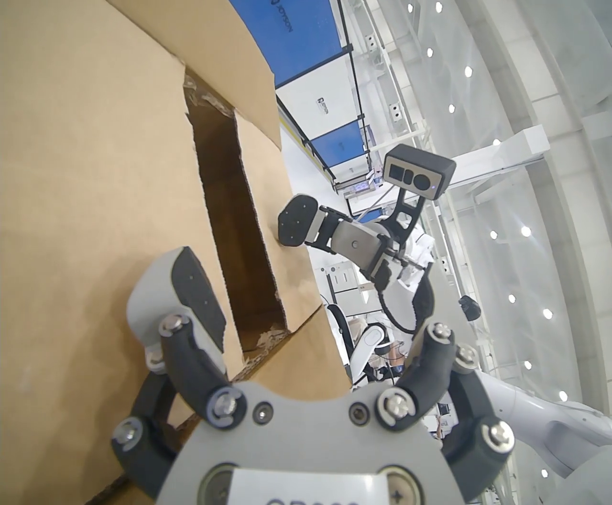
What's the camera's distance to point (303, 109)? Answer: 125.0 inches or so.
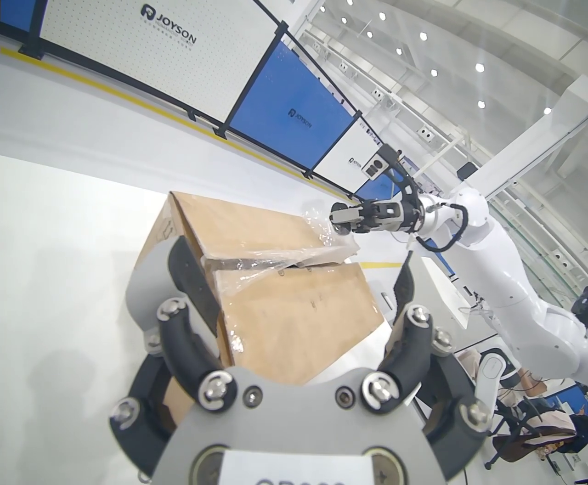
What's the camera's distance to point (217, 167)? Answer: 75.7 inches or so.
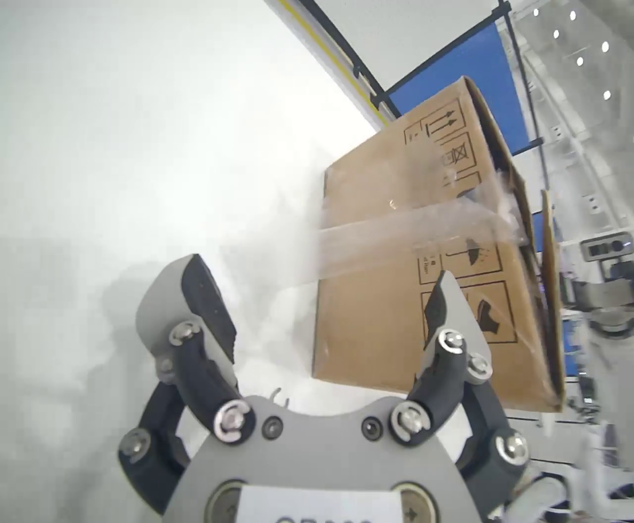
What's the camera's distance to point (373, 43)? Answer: 71.6 inches or so.
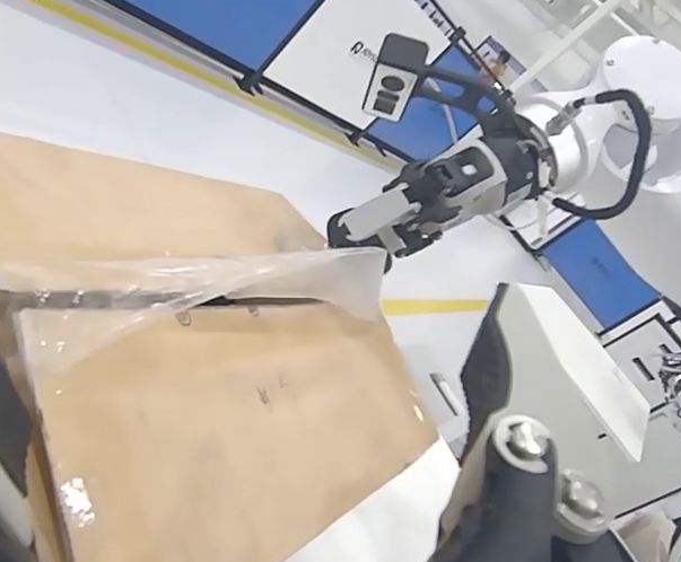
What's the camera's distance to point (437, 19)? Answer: 145.6 inches or so.
